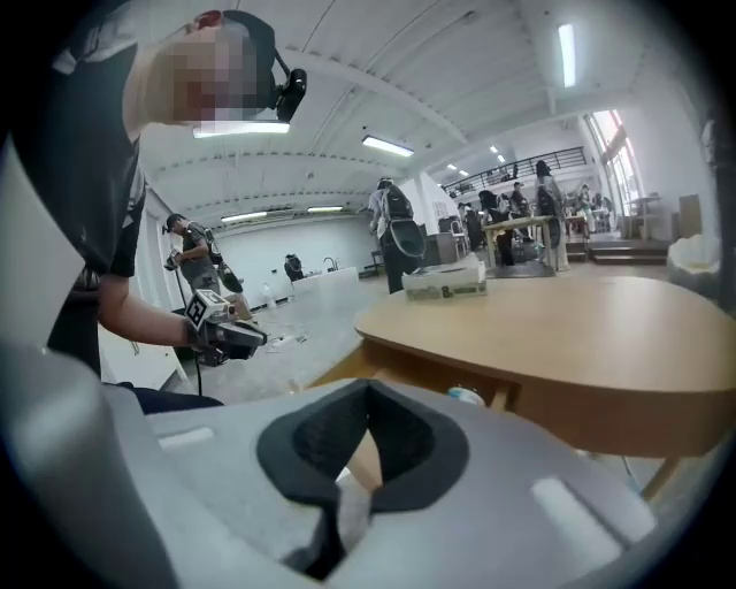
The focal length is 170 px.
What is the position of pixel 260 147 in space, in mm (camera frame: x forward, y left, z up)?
(2088, 1810, 2429)

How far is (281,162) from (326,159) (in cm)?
92.1

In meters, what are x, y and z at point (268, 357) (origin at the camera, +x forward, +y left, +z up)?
(1.426, 0.934, -0.587)

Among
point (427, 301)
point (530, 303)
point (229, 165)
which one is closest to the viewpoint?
point (530, 303)

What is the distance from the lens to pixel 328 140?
2.466 metres

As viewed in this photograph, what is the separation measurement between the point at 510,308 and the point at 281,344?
6.304ft

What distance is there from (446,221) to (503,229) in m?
3.701

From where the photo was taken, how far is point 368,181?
4500mm

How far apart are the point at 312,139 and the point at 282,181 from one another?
1.455m

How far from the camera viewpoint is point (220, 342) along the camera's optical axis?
0.965 feet

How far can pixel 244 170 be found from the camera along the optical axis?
2466mm

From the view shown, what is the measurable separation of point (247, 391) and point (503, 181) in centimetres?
1073.6

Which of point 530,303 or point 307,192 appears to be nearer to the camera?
point 530,303

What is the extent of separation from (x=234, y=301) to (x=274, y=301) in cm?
159.8

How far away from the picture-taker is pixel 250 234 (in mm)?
4647

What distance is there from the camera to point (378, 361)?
0.436 m

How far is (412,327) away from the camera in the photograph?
372 mm

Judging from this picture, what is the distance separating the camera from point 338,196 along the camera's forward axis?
4.867 metres

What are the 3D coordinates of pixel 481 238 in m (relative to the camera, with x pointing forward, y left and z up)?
(4.116, -3.027, 1.496)

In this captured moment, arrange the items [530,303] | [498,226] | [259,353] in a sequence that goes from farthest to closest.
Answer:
[259,353] → [498,226] → [530,303]

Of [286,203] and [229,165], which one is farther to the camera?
[286,203]

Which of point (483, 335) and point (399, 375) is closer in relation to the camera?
point (483, 335)

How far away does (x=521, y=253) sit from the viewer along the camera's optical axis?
8.842 ft
